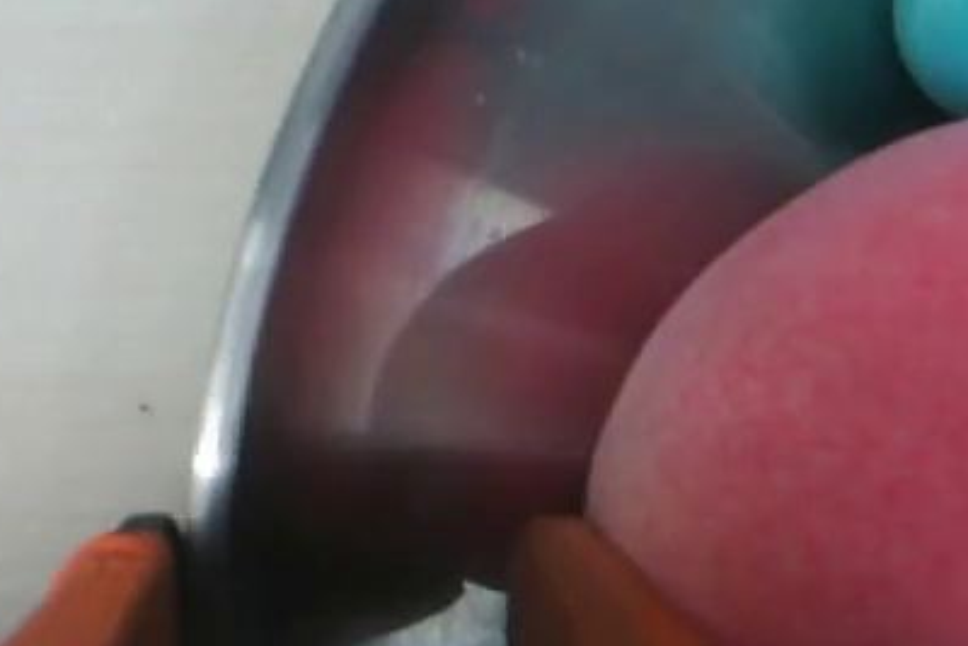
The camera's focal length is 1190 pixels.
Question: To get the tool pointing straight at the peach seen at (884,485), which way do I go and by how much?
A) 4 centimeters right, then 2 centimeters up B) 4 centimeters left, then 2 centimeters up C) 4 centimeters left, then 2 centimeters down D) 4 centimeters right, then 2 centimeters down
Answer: A

